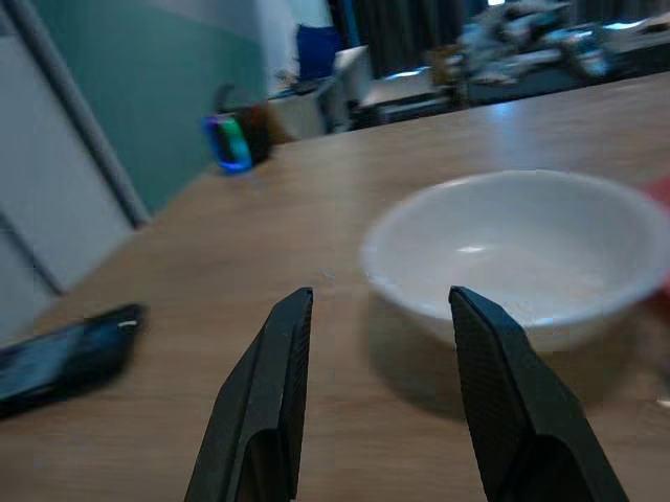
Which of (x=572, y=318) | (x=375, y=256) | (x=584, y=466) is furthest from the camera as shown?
(x=375, y=256)

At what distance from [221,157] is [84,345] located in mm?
387

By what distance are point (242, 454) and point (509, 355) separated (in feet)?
0.16

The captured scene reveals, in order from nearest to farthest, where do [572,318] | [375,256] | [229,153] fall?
[572,318]
[375,256]
[229,153]

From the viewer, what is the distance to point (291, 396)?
0.225ft

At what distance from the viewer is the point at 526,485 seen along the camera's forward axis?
0.07 metres

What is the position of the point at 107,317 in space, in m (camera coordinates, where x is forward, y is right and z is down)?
(0.342, -0.183, 0.059)

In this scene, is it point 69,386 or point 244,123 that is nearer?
point 69,386

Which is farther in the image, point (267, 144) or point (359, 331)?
point (267, 144)

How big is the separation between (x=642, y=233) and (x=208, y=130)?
565mm

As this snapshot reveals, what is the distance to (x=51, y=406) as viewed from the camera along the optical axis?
0.28m

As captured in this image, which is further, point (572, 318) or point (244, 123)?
point (244, 123)

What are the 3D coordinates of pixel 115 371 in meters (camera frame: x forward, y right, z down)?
(0.293, -0.152, 0.088)

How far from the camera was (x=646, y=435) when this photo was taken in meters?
0.17

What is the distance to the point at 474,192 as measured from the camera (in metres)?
0.28

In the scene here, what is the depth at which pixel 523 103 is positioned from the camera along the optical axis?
23.21 inches

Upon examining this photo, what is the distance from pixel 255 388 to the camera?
0.227ft

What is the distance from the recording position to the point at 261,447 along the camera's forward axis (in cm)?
6.6

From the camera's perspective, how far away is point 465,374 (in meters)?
0.09

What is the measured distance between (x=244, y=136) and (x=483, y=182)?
17.51 inches

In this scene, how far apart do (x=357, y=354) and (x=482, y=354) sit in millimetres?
162

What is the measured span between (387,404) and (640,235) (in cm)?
14.7

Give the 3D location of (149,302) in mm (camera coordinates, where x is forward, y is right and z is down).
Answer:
(367, -160, 51)
